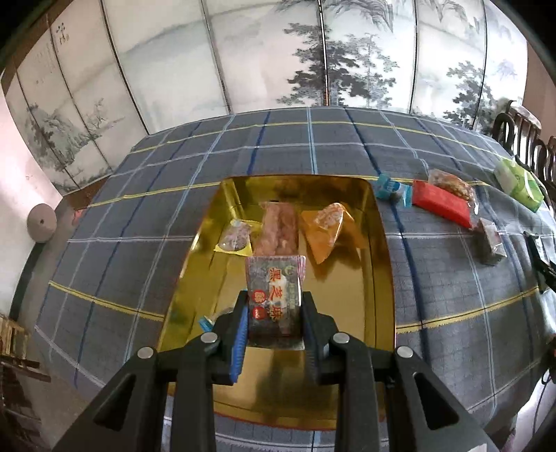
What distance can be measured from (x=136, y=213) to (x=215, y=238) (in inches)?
8.19

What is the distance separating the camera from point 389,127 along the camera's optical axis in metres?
0.398

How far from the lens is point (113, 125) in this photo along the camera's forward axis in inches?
34.36

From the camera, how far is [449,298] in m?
0.166

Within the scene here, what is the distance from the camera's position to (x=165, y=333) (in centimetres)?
14.3

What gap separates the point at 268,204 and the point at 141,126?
1.172m

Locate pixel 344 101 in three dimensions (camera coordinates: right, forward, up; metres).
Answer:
(0.339, 0.824, 0.665)

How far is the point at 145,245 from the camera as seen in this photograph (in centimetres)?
27.0

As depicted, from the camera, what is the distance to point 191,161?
389 millimetres

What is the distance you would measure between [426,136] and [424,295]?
0.417 metres

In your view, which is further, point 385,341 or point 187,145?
point 187,145

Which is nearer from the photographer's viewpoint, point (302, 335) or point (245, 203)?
point (302, 335)

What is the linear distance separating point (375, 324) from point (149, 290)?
25.2 centimetres

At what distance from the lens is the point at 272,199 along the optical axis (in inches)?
10.30

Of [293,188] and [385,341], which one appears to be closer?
[385,341]

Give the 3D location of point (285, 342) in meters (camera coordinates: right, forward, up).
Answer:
(0.006, 0.103, -0.054)

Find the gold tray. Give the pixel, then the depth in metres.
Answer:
(380, 278), 0.175 metres

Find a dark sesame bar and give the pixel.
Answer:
[274,296]

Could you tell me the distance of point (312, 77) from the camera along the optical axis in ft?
2.437
